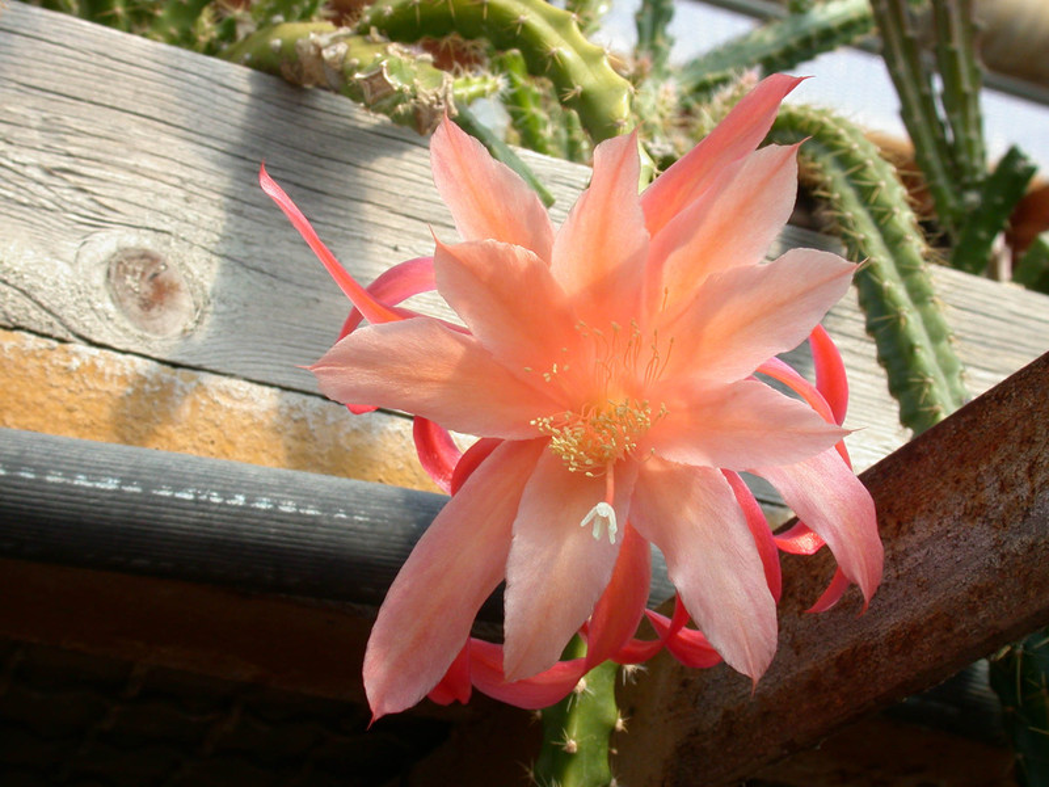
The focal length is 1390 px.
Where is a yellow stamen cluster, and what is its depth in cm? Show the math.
Location: (597, 434)
Endpoints: (550, 446), (651, 420)
Size in pixels = sqrt((651 - 550)^2 + (446 - 420)^2) = 104 px
True size: about 2.0 cm
Distance = focal length * true size / size in pixels = 1390 * 2.0 / 104 = 26.7 cm
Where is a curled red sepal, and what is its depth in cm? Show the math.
Location: (325, 255)
Endpoints: (258, 168), (383, 322)
Size in pixels = sqrt((383 - 258)^2 + (322 - 168)^2) = 198 px
True size: about 3.9 cm
Distance = focal length * true size / size in pixels = 1390 * 3.9 / 198 = 27.4 cm
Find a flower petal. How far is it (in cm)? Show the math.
Location: (446, 583)
Endpoints: (375, 716), (530, 441)
Size in pixels = sqrt((530 - 375)^2 + (716 - 441)^2) = 316 px
True size: about 5.8 cm
Distance = focal length * true size / size in pixels = 1390 * 5.8 / 316 = 25.5 cm
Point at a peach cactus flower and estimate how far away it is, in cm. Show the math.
Location: (605, 405)
Endpoints: (494, 689), (778, 75)
Size in pixels = sqrt((778 - 494)^2 + (689 - 75)^2) = 676 px
True size: about 12.7 cm
Distance = focal length * true size / size in pixels = 1390 * 12.7 / 676 = 26.1 cm
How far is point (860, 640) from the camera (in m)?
0.294
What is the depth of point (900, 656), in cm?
28.6
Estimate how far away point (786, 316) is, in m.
0.255
